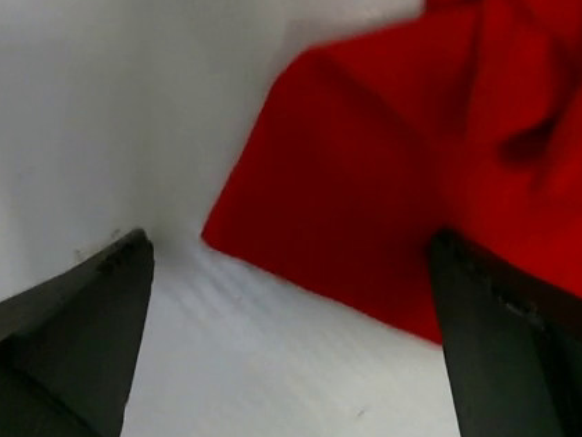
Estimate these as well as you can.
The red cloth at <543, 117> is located seven centimetres from the end effector's fingertips.
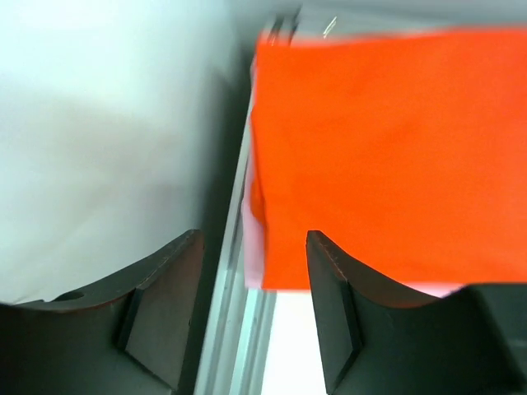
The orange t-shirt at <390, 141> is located fifteen centimetres from the end effector's fingertips.
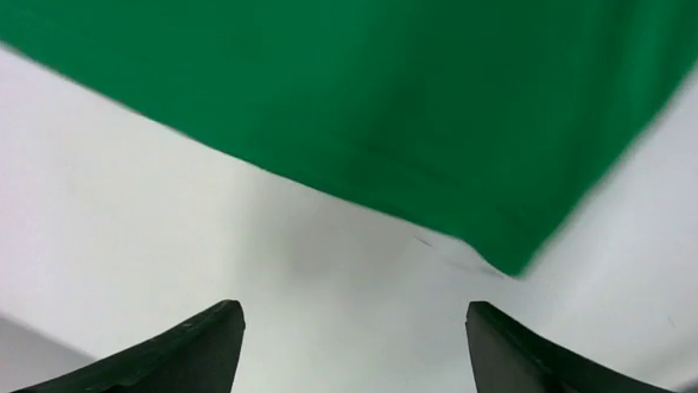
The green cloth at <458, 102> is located eight centimetres from the end effector's fingertips.
